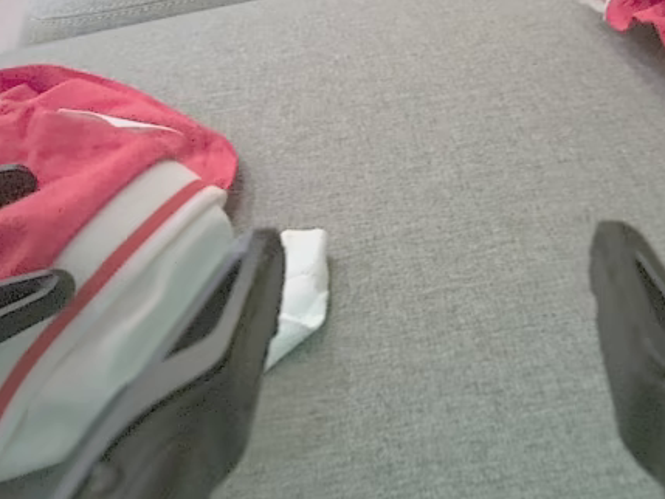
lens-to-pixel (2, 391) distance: 20 cm
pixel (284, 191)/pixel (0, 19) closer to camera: pixel (284, 191)
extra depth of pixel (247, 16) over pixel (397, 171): 16 cm
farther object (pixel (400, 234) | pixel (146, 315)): pixel (400, 234)
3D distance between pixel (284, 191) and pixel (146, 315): 9 cm
